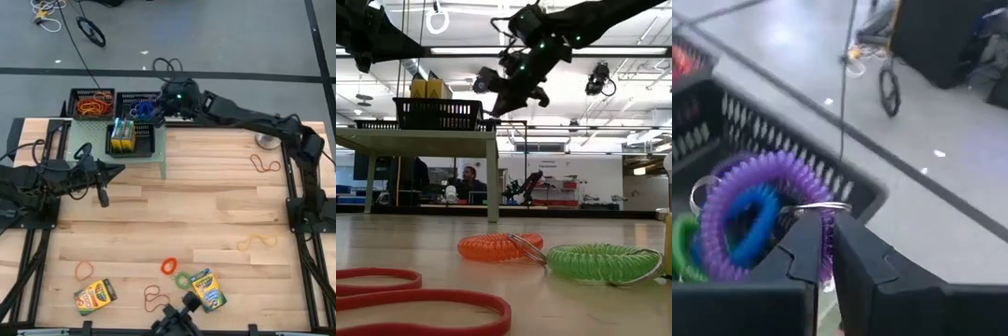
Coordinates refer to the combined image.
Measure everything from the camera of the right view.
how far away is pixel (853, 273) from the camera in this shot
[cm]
7.3 cm
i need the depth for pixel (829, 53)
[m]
2.282 m
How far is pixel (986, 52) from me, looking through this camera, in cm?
213.0 cm
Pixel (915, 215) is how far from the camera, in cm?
142.9 cm
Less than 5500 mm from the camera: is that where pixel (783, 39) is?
Yes
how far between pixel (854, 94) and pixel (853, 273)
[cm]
197.5 cm
